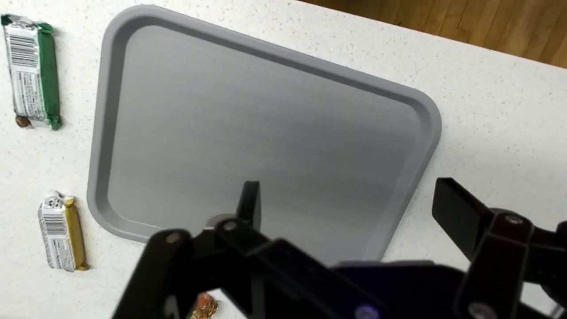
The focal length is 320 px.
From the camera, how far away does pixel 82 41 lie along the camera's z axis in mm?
374

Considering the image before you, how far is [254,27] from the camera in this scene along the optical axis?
373 mm

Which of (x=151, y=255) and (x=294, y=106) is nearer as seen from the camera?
(x=151, y=255)

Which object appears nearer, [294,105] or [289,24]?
[289,24]

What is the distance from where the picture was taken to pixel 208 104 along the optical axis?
1.314ft

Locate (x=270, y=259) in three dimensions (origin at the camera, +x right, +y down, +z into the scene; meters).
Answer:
(-0.004, 0.028, 0.088)

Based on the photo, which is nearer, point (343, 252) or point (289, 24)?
point (289, 24)

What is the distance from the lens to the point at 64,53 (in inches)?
14.89

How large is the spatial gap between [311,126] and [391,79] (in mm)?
113

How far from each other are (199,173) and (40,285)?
0.317m

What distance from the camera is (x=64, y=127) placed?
409 millimetres

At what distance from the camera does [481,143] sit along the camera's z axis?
429mm

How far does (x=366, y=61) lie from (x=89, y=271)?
1.629 ft

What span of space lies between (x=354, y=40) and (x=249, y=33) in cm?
12.3

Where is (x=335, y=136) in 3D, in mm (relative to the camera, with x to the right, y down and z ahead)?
(64, -25, 418)

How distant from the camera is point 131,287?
0.273 ft

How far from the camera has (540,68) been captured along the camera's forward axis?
396 mm
